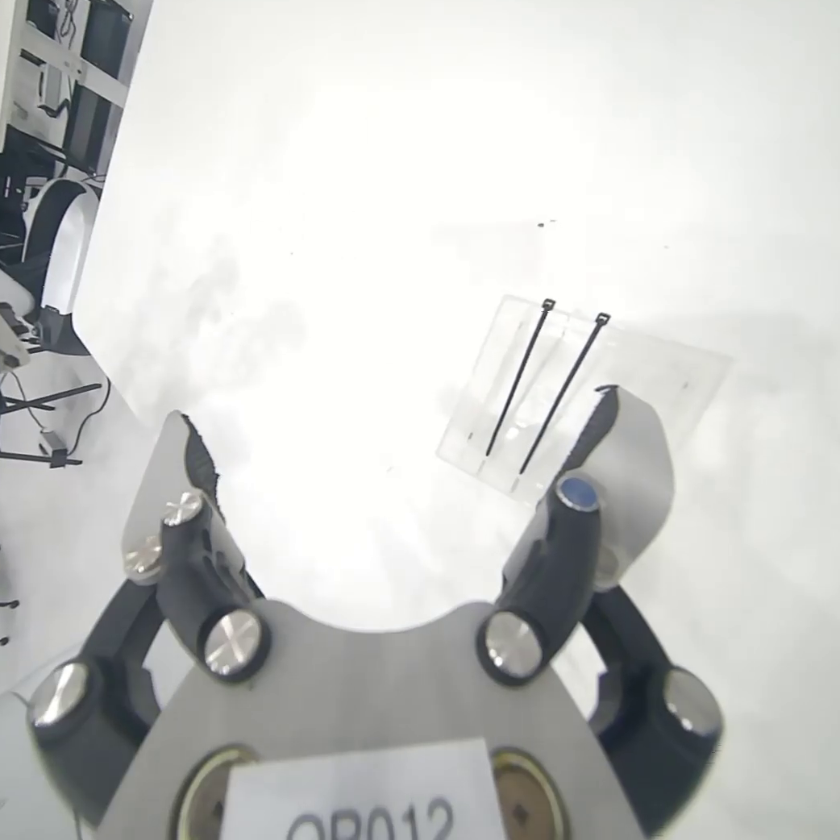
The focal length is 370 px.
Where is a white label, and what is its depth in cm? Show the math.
Position in the image: (421, 791)
Opposite edges: (228, 789), (494, 789)
Size in pixels = 494 − 228 = 266 px
Actual size ≈ 3.3 cm
Distance from the camera = focal length × actual size / size in pixels = 370 × 3.3 / 266 = 4.6 cm
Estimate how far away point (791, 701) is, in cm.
15.9
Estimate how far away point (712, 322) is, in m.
0.170
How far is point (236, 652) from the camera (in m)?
0.054
